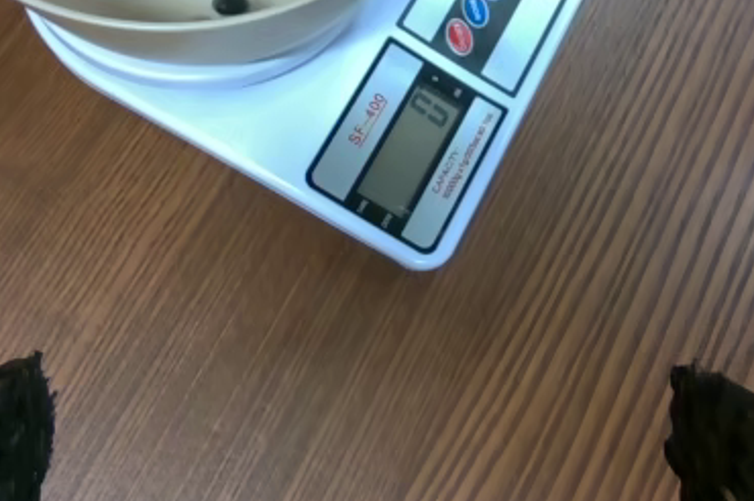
Query: Is the gripper pointing at the scale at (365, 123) tightly enough, meaning within 0.01 m? True or false?
Result: false
Query: How much more must the gripper move forward for its fingers to be level with the scale?
Result: 0.164 m
